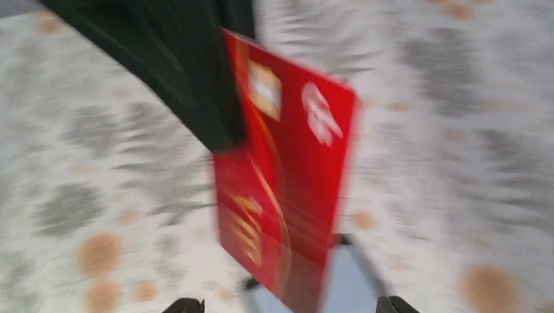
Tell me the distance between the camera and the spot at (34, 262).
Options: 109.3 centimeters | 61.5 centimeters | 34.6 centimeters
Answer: 34.6 centimeters
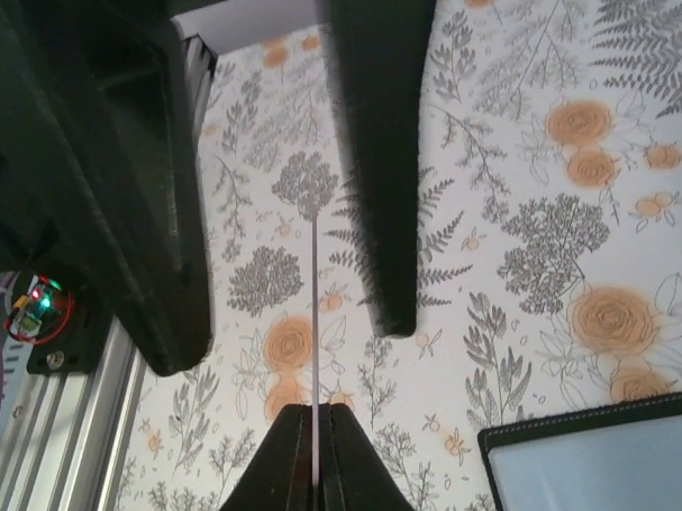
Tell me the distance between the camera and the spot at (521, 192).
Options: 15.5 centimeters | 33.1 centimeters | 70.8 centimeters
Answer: 33.1 centimeters
